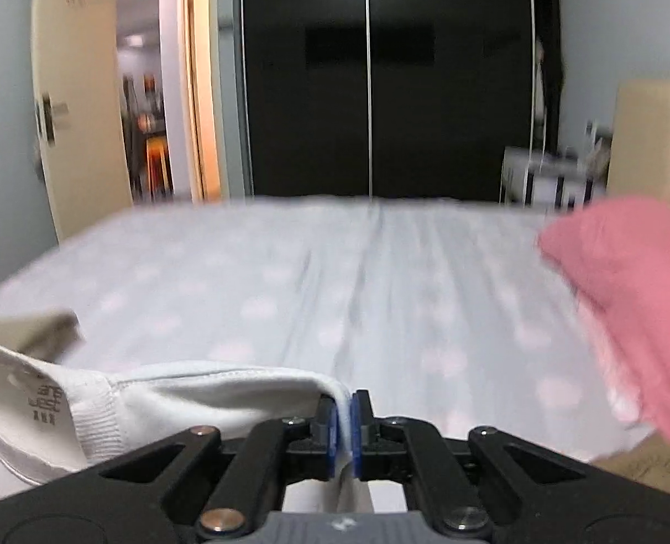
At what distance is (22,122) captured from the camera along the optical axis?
158.7 centimetres

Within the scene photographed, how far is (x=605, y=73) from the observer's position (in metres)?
1.400

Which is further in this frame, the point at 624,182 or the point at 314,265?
the point at 624,182

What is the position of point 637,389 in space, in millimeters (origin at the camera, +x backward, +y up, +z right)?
(-467, -165, 444)

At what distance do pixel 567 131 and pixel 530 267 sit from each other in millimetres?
1516

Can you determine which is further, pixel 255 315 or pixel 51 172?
pixel 51 172

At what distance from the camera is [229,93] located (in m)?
2.207

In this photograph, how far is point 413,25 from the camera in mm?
1938

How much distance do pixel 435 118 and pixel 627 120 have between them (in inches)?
45.72

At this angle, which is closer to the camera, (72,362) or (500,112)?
(72,362)

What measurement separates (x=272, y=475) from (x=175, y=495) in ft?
0.062

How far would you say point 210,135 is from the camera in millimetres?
3692

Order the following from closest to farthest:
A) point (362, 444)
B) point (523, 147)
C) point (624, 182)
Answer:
point (362, 444), point (624, 182), point (523, 147)

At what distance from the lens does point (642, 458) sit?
321 millimetres

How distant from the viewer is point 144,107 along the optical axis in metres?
3.782

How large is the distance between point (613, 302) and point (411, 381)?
16.02 inches

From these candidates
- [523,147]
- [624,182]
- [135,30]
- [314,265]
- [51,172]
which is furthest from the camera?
[135,30]

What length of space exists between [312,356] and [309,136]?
1.910m

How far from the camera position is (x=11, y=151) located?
155.5 cm

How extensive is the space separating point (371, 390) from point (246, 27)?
2.275m

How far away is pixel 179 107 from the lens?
11.167ft

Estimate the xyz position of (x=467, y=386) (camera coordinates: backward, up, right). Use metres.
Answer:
(-0.539, -0.159, 0.185)

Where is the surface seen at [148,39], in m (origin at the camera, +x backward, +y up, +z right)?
(-3.298, 2.315, -1.831)
